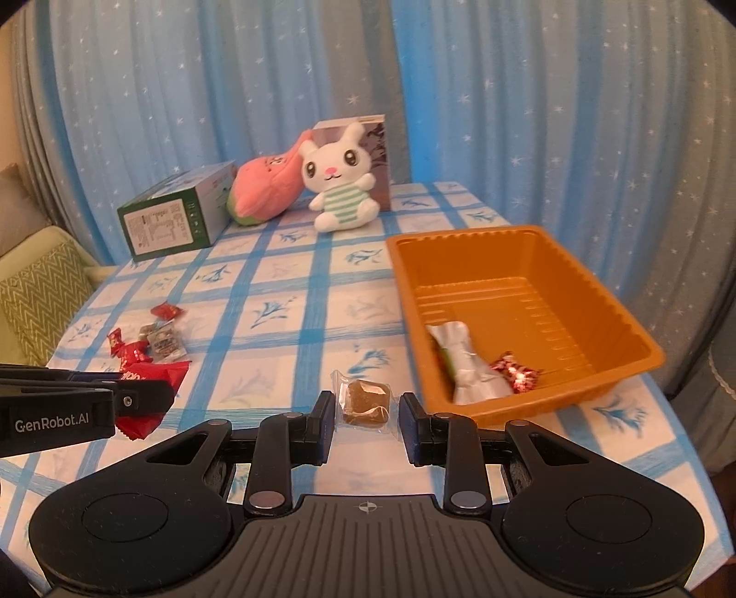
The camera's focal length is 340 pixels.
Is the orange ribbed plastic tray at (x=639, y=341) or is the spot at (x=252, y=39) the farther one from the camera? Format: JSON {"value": "spot at (x=252, y=39)"}
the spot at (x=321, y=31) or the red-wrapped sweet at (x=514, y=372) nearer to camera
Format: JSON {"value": "red-wrapped sweet at (x=514, y=372)"}
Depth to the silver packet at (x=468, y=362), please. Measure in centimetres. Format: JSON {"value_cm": 29.2}
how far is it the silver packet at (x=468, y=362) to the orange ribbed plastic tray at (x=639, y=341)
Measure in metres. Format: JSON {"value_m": 0.165}
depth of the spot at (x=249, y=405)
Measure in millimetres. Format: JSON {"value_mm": 313}
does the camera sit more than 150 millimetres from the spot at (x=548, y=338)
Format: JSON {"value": true}
